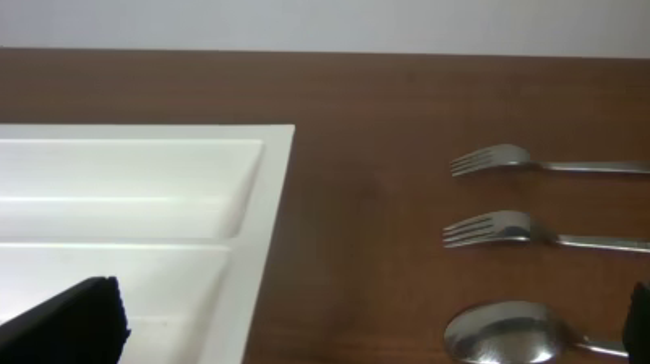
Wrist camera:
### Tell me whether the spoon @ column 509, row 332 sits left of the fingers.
nope

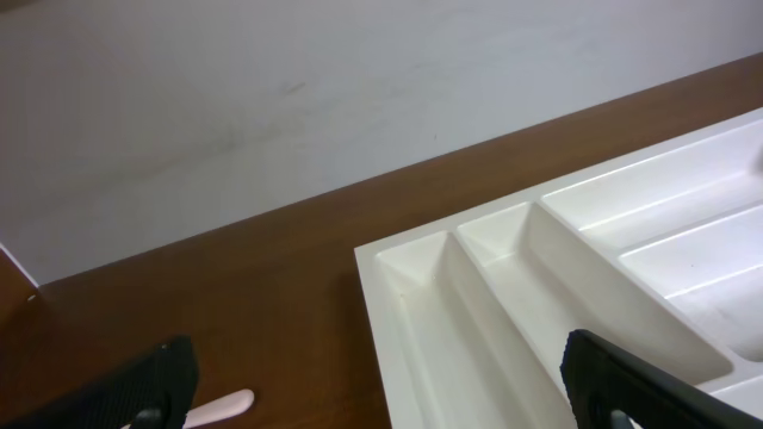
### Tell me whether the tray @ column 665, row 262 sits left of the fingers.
nope

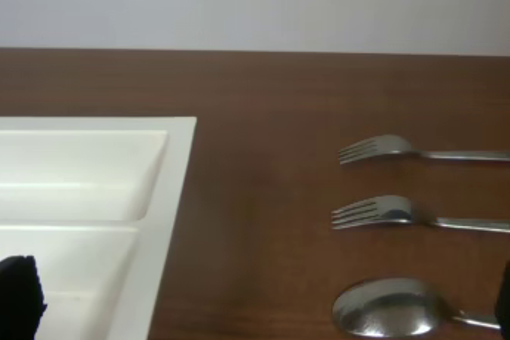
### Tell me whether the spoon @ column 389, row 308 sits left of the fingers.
nope

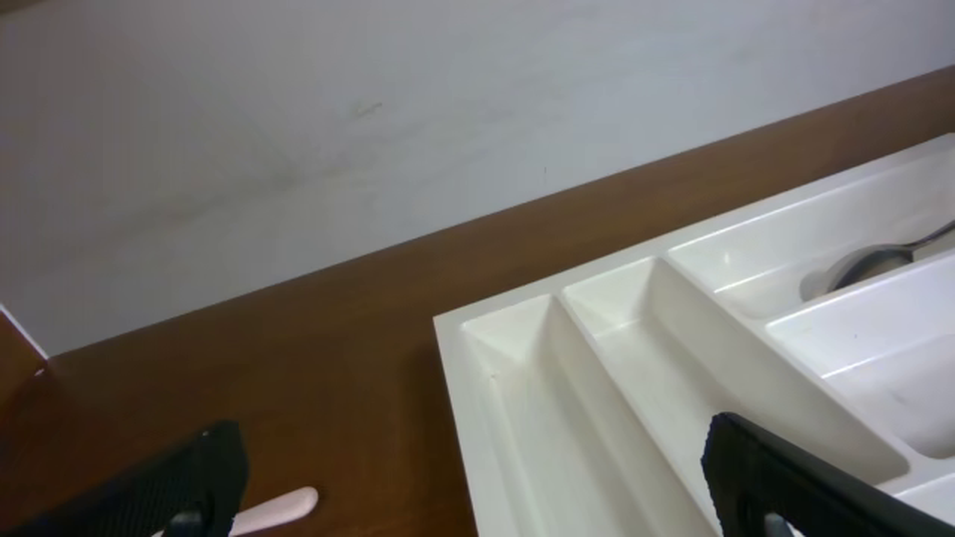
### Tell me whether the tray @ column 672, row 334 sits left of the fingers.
nope

